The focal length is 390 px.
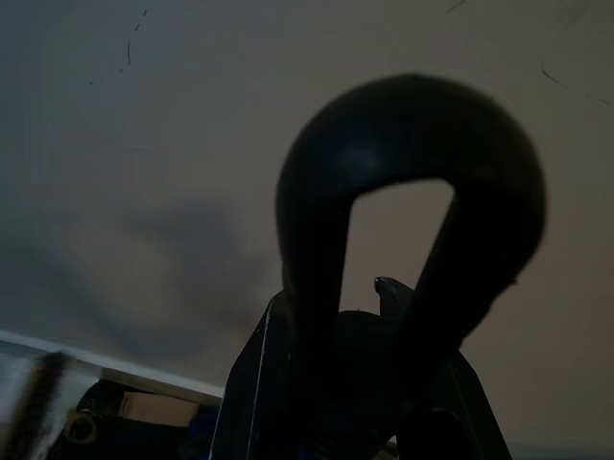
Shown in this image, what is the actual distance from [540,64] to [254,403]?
0.201 m

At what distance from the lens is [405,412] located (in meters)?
0.069

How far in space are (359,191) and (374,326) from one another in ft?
0.112

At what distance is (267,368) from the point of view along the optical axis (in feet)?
0.234

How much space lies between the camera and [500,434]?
0.217 ft

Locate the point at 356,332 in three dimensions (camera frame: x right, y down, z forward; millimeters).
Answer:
(10, 21, 78)

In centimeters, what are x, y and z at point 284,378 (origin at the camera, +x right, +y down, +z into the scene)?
(-0.4, 2.8, 7.0)

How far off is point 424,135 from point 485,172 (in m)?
0.012

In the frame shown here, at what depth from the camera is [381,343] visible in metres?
0.075

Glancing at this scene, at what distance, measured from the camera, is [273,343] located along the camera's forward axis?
7.7cm

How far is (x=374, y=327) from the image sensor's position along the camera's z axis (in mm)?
80

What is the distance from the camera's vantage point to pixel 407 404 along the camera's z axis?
0.070m

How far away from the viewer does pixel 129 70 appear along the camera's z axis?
23.1cm

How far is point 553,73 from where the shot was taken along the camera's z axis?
186 mm

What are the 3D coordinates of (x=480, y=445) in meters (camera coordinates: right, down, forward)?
(0.029, 0.036, 0.064)
